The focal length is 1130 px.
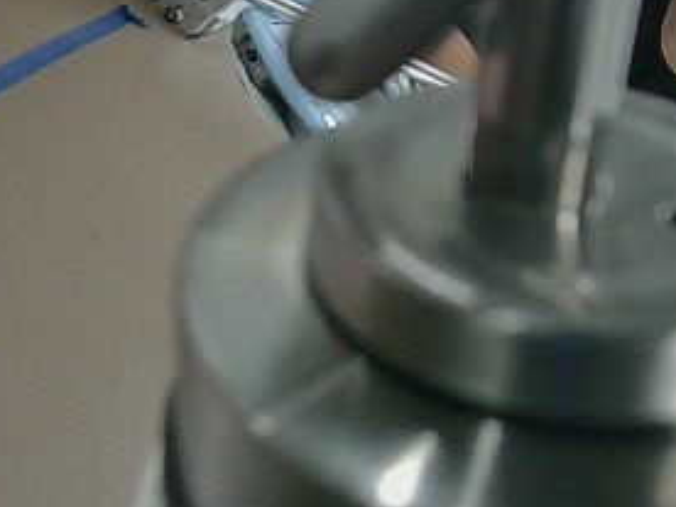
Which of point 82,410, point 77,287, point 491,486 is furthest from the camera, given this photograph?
point 77,287

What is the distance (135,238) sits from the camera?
1.551 feet

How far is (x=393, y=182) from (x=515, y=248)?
1.8 cm

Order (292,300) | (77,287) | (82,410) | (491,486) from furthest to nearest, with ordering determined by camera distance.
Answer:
(77,287), (82,410), (292,300), (491,486)

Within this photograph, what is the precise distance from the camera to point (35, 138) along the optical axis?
45.4cm

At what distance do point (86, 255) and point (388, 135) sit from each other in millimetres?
314

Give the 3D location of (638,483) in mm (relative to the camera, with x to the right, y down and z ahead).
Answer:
(30, 23, 116)

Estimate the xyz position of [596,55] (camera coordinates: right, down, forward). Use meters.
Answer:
(0.029, -0.022, 0.124)

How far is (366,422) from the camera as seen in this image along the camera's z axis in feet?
0.397

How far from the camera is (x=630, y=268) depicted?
123 millimetres

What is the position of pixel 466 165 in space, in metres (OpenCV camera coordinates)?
(0.015, -0.011, 0.136)

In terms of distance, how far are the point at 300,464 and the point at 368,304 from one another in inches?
0.72

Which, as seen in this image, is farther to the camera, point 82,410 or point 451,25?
point 82,410

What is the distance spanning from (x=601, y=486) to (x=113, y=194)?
1.259 ft

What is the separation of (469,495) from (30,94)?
0.391m

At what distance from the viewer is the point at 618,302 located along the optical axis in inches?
4.65

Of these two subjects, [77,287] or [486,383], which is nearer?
[486,383]

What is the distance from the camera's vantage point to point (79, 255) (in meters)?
0.435

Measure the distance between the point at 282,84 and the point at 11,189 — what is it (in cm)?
51.0

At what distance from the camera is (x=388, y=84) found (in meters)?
0.125

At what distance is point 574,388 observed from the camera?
0.382ft

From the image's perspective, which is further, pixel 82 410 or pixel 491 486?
pixel 82 410

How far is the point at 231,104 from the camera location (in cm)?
62.1
